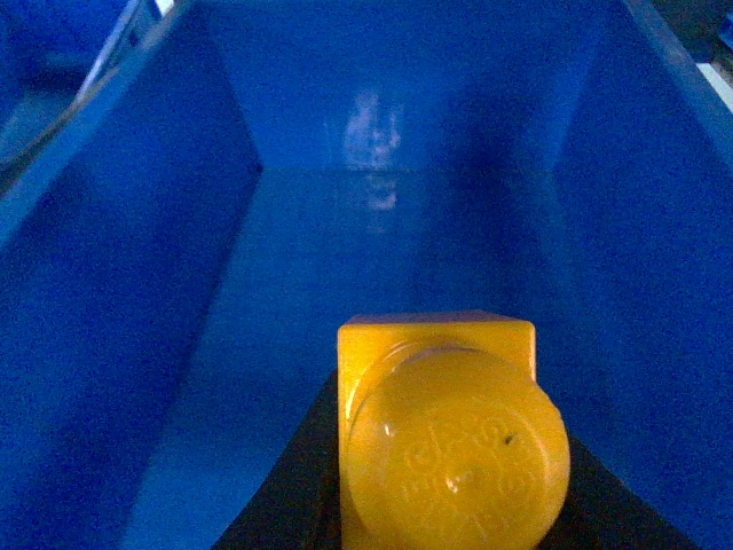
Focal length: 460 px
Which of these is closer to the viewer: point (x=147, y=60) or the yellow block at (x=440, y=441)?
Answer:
Going with the yellow block at (x=440, y=441).
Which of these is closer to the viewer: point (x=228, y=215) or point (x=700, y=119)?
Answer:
Going with point (x=700, y=119).
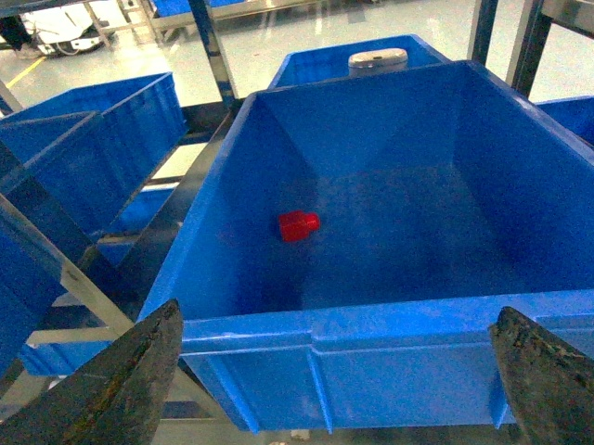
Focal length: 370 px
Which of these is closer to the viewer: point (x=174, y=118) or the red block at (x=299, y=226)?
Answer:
Going with the red block at (x=299, y=226).
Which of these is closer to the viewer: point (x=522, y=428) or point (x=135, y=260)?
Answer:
Going with point (x=522, y=428).
